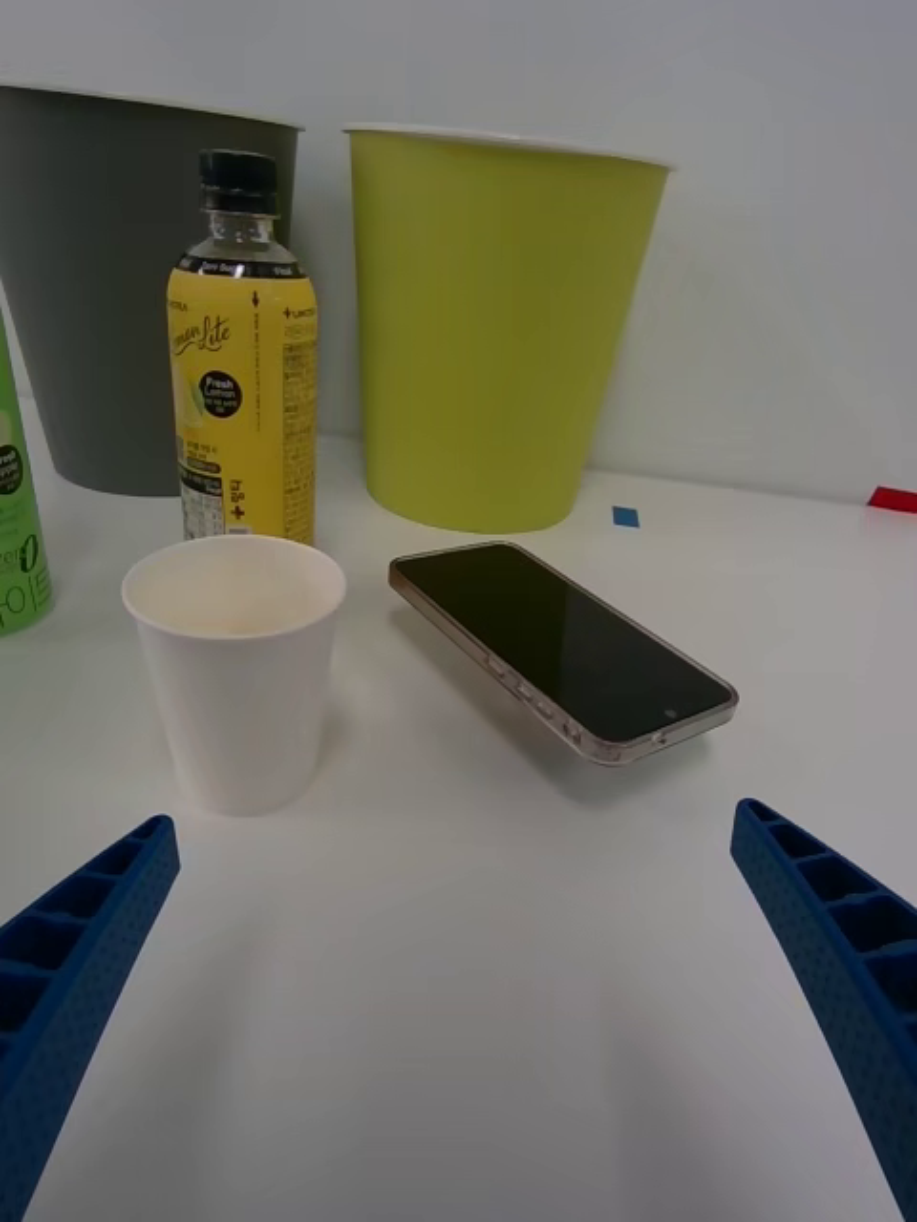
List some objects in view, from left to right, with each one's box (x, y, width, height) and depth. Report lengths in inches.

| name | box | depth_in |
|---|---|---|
| dark gray bucket | [0, 86, 298, 410] | 15.8 |
| white paper cup | [122, 535, 224, 280] | 11.2 |
| yellow bottle | [168, 149, 149, 393] | 11.8 |
| yellow-green bucket | [350, 126, 319, 407] | 16.5 |
| smartphone | [390, 542, 347, 224] | 11.6 |

